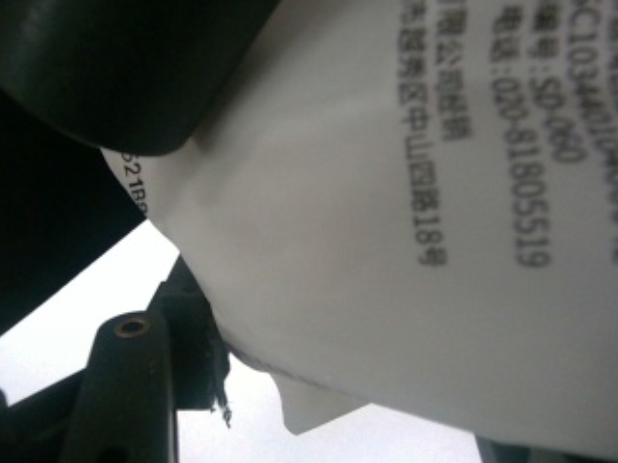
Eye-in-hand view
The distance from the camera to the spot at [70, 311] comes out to 13.1 inches.
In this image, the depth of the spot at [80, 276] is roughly 14.8 inches.
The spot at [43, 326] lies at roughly 12.7 inches from the camera.
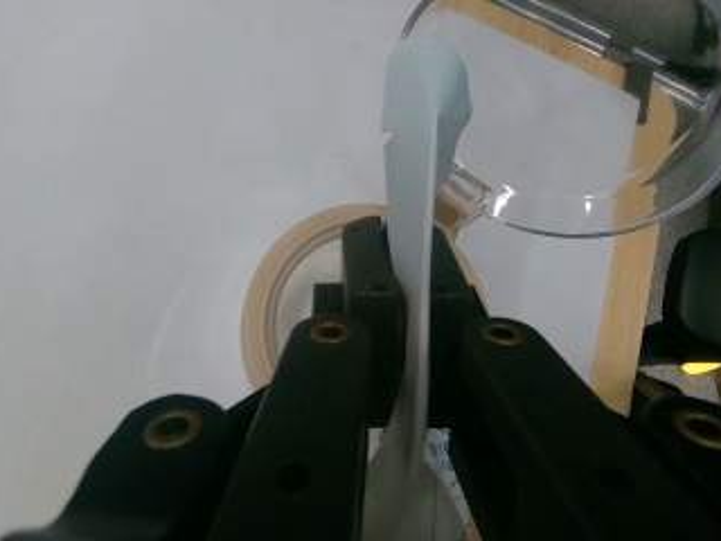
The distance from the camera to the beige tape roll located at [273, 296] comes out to 6.0 inches.
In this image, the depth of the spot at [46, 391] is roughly 8.3 inches.
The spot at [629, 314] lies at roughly 11.8 inches from the camera.
